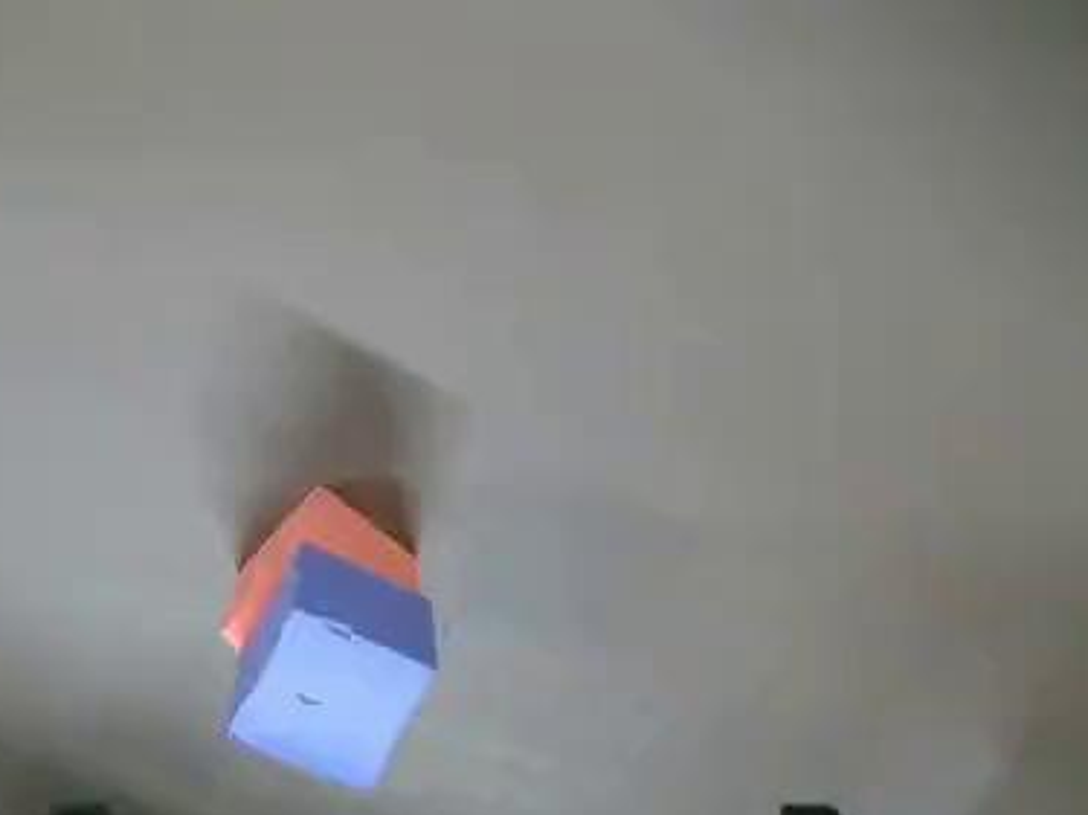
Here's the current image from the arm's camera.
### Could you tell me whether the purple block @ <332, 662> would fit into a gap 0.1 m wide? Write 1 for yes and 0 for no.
1

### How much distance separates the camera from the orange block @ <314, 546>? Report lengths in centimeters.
45.8 cm.

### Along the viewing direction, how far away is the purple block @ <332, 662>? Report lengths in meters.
0.409 m.

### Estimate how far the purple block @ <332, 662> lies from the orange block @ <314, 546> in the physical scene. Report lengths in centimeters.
6.3 cm.

